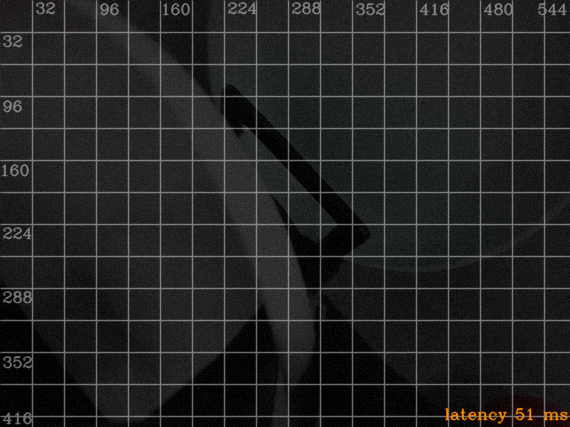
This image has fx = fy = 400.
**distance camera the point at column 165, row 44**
11.5 inches

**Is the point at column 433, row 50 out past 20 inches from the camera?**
no

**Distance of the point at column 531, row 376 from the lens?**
10.6 inches

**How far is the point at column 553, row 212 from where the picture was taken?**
6.8 inches

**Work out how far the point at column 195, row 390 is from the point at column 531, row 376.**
11.0 inches

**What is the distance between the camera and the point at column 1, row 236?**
8.0 inches

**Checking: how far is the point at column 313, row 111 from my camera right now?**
9.7 inches

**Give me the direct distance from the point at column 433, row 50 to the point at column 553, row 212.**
3.7 inches

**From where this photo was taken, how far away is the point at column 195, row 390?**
2.6 inches

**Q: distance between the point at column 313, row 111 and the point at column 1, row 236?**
7.1 inches

